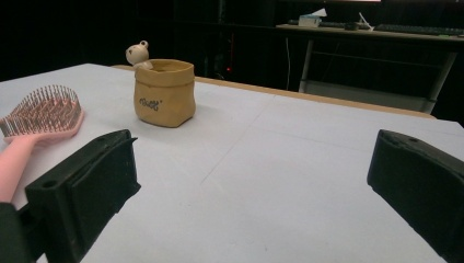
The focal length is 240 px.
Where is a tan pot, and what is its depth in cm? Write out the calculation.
Location: (164, 83)
Endpoints: (135, 93), (193, 93)
Span in pixels = 193 − 135 = 58 px
Physical span ≈ 7.7 cm
Depth = focal length × physical span ÷ span in pixels = 240 × 7.7 ÷ 58 = 31.9 cm
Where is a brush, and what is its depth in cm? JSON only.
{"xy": [44, 121], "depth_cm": 28.7}
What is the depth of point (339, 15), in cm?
151.1
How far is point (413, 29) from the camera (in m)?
1.22
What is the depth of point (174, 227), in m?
0.18
